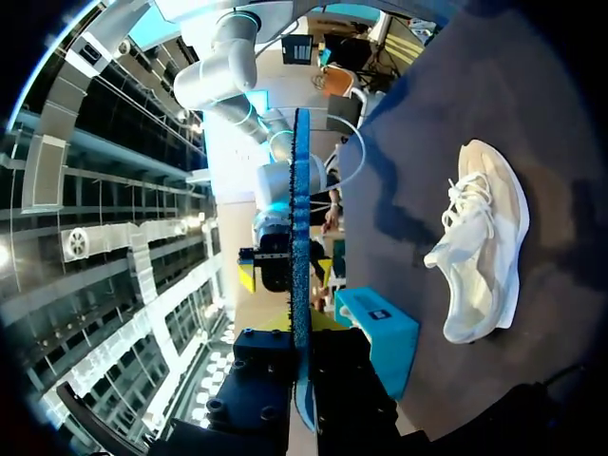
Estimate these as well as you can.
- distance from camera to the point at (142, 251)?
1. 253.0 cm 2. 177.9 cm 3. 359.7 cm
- 3
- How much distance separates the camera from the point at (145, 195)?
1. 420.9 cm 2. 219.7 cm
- 1
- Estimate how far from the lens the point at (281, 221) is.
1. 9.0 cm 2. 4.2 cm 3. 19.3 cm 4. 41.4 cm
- 4
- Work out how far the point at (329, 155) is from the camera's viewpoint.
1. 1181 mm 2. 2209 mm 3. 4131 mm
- 2
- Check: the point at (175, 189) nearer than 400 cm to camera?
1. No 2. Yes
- 1
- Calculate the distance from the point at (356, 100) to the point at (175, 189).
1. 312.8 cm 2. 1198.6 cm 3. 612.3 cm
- 3
